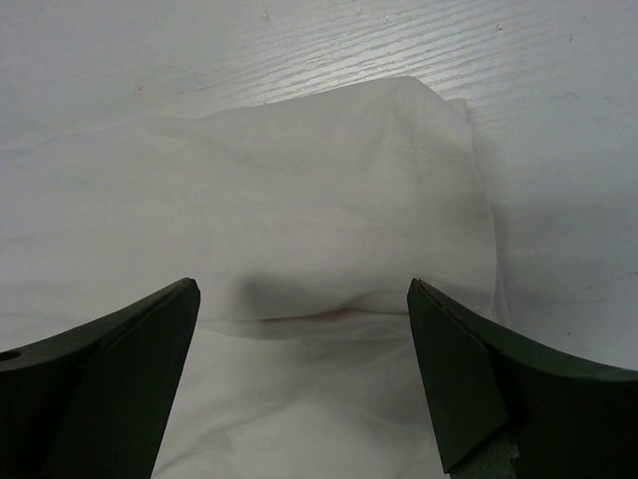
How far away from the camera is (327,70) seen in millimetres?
175

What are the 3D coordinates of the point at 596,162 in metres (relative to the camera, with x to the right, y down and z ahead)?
(0.111, -0.033, 0.155)

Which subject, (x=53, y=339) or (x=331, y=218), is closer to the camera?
(x=53, y=339)

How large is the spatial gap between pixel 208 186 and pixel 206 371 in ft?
0.346

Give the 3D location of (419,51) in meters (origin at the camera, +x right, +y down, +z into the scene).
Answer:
(0.042, -0.082, 0.163)

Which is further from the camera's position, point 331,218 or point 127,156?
point 127,156

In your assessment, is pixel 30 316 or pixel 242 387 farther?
pixel 30 316

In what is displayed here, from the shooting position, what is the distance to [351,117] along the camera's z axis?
0.175 metres

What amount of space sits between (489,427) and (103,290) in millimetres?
224

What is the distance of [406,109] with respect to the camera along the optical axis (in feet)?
0.554

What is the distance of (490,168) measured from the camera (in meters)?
0.165

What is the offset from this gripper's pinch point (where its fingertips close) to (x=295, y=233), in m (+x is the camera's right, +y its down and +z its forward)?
(-0.005, -0.023, 0.044)

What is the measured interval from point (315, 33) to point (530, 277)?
0.144 meters

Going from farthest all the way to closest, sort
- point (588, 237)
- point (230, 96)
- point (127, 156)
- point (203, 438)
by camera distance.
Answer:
point (203, 438), point (127, 156), point (230, 96), point (588, 237)

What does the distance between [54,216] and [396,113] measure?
0.673 ft

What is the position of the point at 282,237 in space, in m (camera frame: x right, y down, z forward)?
(-0.018, -0.004, 0.196)

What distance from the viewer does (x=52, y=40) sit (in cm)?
20.8

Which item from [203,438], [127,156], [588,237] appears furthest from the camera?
[203,438]

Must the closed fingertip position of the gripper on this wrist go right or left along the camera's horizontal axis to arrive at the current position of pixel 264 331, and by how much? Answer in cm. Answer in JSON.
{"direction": "left", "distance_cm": 2.3}

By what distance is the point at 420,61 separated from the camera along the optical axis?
164 mm

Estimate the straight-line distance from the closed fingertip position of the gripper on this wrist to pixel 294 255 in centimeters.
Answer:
4.8

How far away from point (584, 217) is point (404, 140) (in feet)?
0.267

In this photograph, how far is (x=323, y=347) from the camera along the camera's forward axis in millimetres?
202

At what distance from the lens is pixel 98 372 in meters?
0.082

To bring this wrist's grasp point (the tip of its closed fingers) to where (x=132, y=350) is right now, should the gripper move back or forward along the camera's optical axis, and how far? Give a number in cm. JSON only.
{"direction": "back", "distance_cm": 5.2}

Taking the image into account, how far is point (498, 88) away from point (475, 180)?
1.49 inches

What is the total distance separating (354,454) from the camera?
20.9 cm
